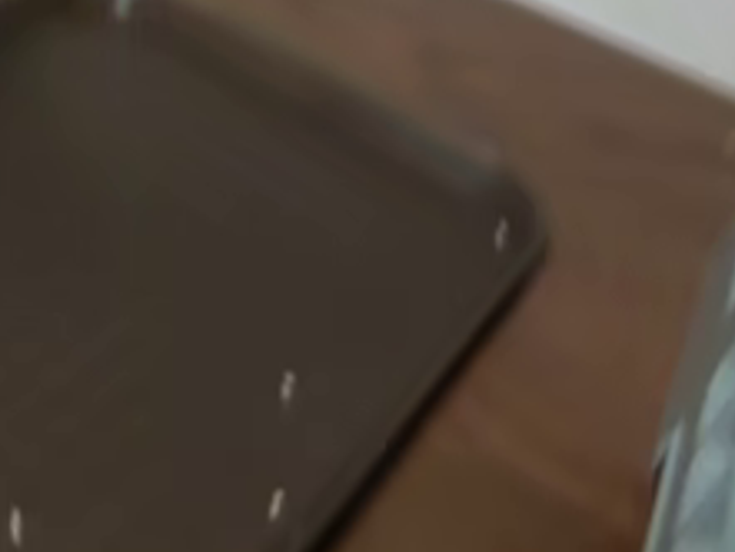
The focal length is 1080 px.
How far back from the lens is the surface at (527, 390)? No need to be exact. 44 cm
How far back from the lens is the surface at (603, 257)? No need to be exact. 51 cm
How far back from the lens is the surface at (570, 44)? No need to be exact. 66 cm
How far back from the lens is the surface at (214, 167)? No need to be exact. 50 cm
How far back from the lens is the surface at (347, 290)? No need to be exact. 46 cm
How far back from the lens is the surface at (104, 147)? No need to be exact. 49 cm
